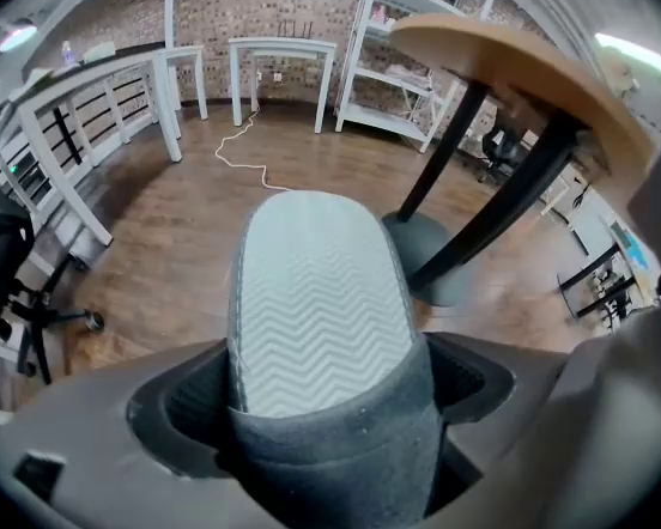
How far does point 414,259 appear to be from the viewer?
2.892ft

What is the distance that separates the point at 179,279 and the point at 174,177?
0.795 meters

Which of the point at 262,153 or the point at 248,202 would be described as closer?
the point at 248,202

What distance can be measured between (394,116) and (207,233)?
2.604 metres

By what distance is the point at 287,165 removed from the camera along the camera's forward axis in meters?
1.126

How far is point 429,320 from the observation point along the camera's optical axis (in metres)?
0.727

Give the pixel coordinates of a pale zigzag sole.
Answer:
(319, 316)

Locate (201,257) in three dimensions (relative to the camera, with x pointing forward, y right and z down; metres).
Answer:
(0.676, -0.549, -0.021)

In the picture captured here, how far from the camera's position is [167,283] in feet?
1.921

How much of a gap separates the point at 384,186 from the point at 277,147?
900mm

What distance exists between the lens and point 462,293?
83.4 cm

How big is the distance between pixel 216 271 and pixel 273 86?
8.244 ft

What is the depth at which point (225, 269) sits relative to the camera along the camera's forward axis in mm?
675

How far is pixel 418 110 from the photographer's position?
1866mm

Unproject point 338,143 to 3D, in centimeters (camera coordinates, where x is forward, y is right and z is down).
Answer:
(146.8, 7.5, -112.9)

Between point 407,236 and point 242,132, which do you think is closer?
point 407,236

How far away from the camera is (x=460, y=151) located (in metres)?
2.314

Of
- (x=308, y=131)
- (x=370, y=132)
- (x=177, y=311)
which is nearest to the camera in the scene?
(x=177, y=311)
